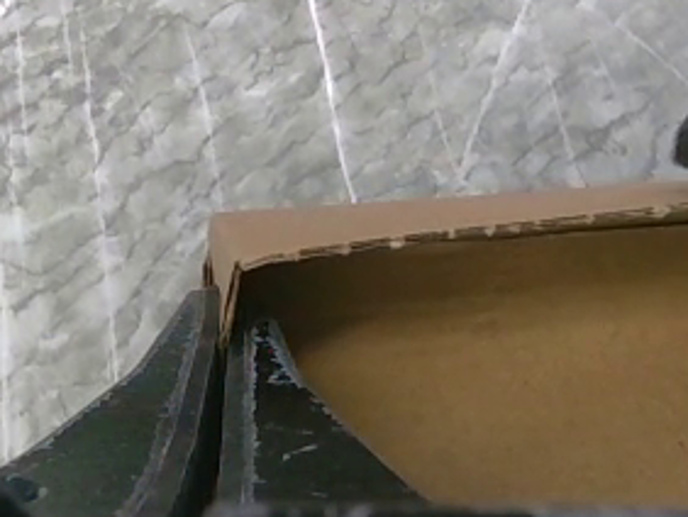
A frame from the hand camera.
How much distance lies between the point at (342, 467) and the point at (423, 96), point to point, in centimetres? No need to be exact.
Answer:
23 cm
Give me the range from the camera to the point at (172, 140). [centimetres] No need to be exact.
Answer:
28 cm
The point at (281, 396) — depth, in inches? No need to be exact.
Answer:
4 in
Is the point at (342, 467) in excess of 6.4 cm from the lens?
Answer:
yep
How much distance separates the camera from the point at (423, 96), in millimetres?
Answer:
305 mm
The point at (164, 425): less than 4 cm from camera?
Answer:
nope
